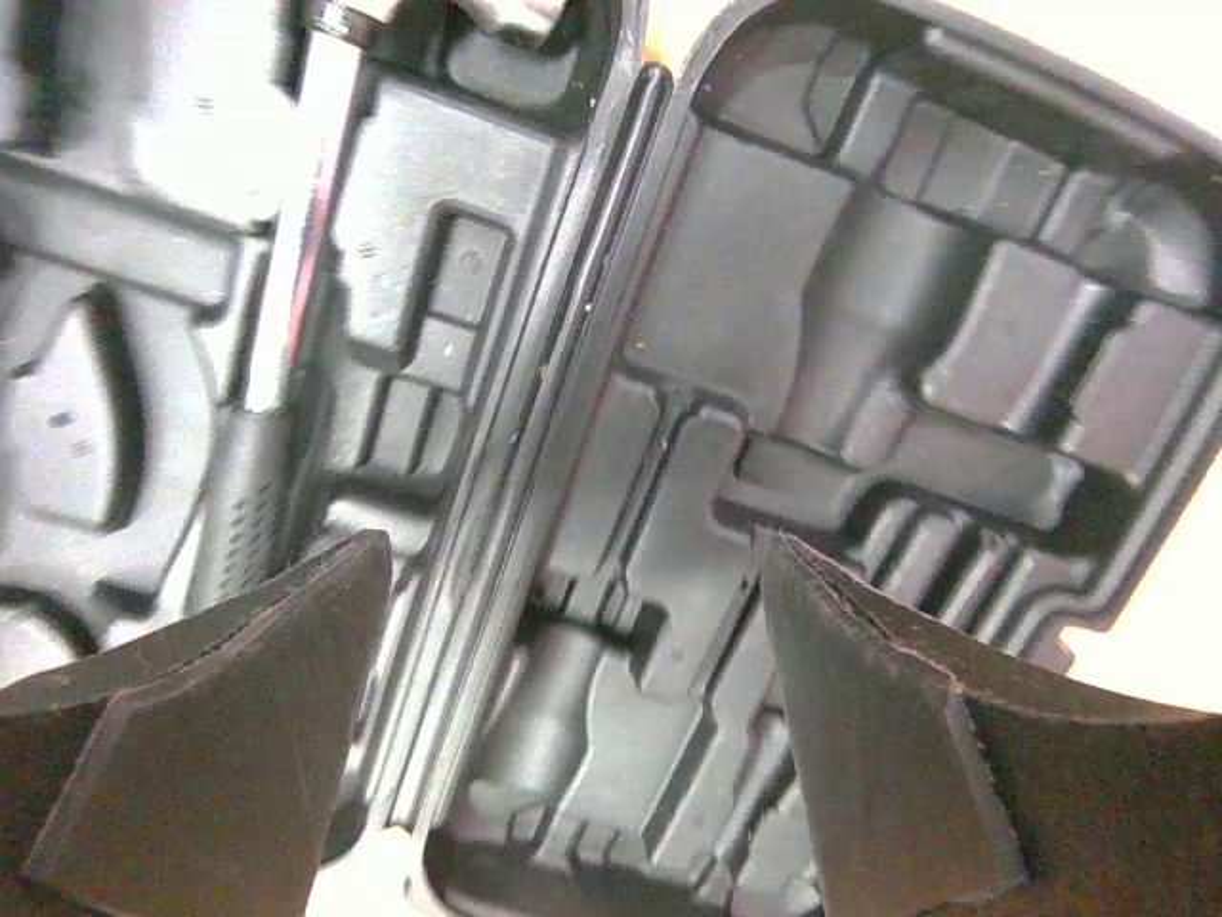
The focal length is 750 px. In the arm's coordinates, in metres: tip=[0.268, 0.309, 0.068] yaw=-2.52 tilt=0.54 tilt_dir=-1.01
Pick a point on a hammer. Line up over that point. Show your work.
Hammer: pixel (239, 554)
Spot straight below the gripper: (573, 500)
Offset right in the image ≈ -0.078 m
Offset up in the image ≈ -0.012 m
Image right, in the arm's axes = (cos(yaw), sin(yaw)) = (cos(-2.52), sin(-2.52)) = (-0.813, -0.582)
Image up, in the arm's axes = (-sin(yaw), cos(yaw)) = (0.582, -0.813)
Move = offset right * image right + offset up * image up = -0.078 * (-0.813, -0.582) + (-0.012) * (0.582, -0.813) = (0.056, 0.055) m
New position = tip + move = (0.268, 0.309) + (0.056, 0.055) = (0.324, 0.364) m
Distance to move = sqrt(0.056^2 + 0.055^2) = 0.078 m
Already lined up (within 0.02 m)? 0.078 >= 0.02, so no
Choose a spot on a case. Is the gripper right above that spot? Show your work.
Case: pixel (863, 287)
Spot straight below the gripper: (573, 500)
Offset right in the image ≈ 0.067 m
Offset up in the image ≈ 0.048 m
Image right, in the arm's axes = (cos(yaw), sin(yaw)) = (cos(-2.52), sin(-2.52)) = (-0.813, -0.582)
Image up, in the arm's axes = (-sin(yaw), cos(yaw)) = (0.582, -0.813)
Move = offset right * image right + offset up * image up = 0.067 * (-0.813, -0.582) + 0.048 * (0.582, -0.813) = (-0.027, -0.078) m
New position = tip + move = (0.268, 0.309) + (-0.027, -0.078) = (0.241, 0.231) m
Distance to move = sqrt((-0.027)^2 + (-0.078)^2) = 0.083 m
Lined up (within 0.02 m)? 0.083 >= 0.02, so no
